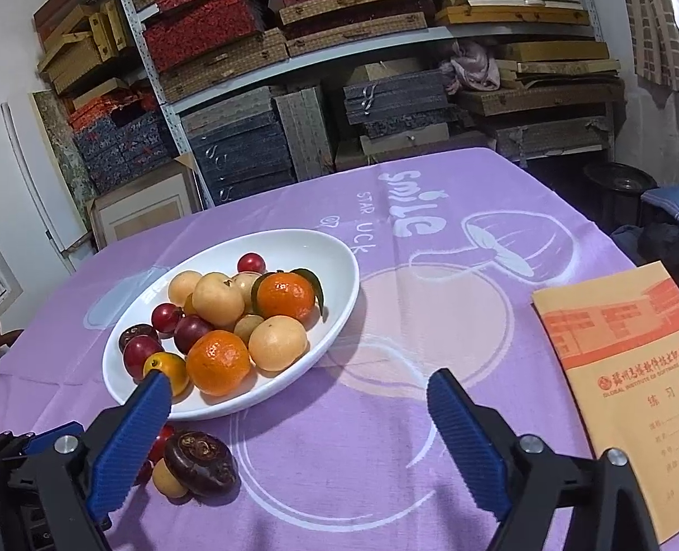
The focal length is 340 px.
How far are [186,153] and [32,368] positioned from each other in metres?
1.117

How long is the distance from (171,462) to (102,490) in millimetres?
130

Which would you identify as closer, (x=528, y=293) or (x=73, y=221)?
(x=528, y=293)

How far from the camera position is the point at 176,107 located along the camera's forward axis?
1.185 m

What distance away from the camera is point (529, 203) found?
0.389 meters

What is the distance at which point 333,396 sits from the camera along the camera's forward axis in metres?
0.228

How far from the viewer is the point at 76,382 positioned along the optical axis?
0.295m

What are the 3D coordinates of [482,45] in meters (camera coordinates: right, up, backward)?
(0.634, 0.957, -1.112)

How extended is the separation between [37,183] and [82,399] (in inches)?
57.76

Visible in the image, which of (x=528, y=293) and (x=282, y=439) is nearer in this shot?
(x=282, y=439)

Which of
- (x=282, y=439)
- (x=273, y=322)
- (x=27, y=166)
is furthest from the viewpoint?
(x=27, y=166)

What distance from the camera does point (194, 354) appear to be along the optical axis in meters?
0.222

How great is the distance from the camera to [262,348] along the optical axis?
0.236 m

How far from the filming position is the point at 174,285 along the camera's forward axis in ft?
1.142

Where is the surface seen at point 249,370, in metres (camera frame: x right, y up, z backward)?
(-0.068, -0.074, -0.252)

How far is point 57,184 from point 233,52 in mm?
1047

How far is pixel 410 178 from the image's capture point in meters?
0.549

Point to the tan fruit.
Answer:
(170, 479)

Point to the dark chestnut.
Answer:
(200, 463)
